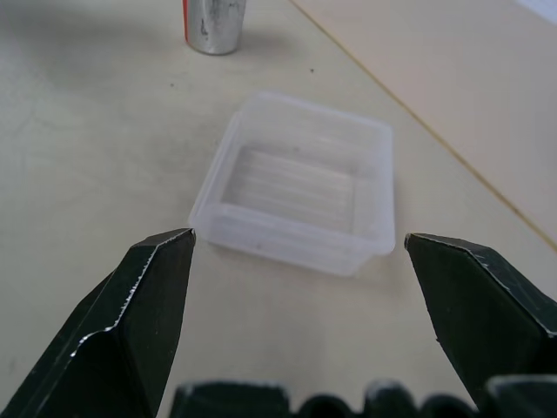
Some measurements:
is the surface at (492, 252) more distant from the lens than the surface at (235, 185)
Write 1 for yes and 0 for no. 0
So how far away from us is the surface at (341, 37) in this picture, in m? Tell me briefly. Looks like 0.386 m.
Depth estimate for the surface at (305, 39), please. (Unit: m) Answer in a sentence. The surface at (305, 39) sits about 0.373 m away.
The surface at (405, 124) closer than 0.2 m to the lens? Write 1 for yes and 0 for no. 0
